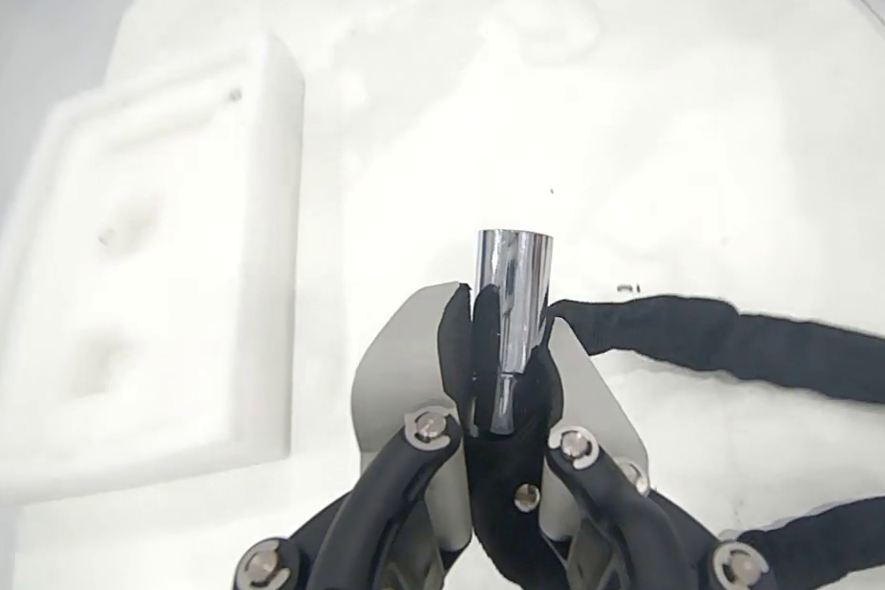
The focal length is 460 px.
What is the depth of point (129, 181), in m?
0.303
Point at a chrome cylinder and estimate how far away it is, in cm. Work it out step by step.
Position in the image: (516, 262)
Edge pixels: (499, 434), (516, 230)
Size in pixels = √((516 − 499)² + (434 − 230)²) = 205 px
Physical size ≈ 5.1 cm
Distance = focal length × physical size / size in pixels = 460 × 5.1 / 205 = 11.4 cm
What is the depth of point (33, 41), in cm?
172.3
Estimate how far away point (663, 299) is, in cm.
21.9
